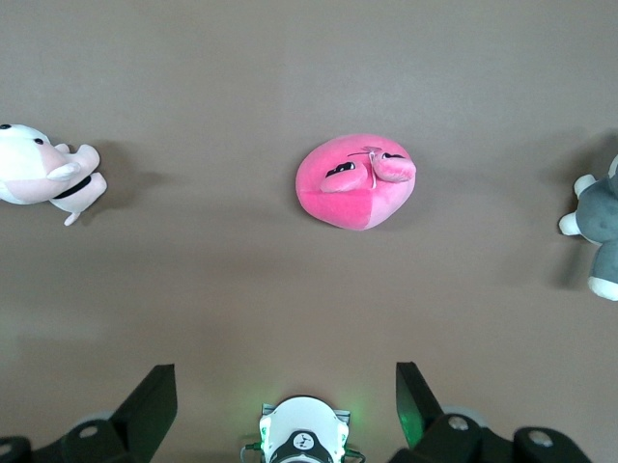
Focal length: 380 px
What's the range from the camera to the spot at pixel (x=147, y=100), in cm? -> 65.0 cm.
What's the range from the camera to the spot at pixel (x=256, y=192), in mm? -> 683 mm.
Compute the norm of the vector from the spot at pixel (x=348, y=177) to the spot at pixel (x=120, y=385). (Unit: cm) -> 66.7 cm.
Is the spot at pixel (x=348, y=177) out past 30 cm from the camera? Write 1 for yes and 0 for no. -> 1
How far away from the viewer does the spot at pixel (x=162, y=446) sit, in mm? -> 818 mm.
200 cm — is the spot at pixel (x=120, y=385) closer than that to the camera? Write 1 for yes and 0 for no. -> 1
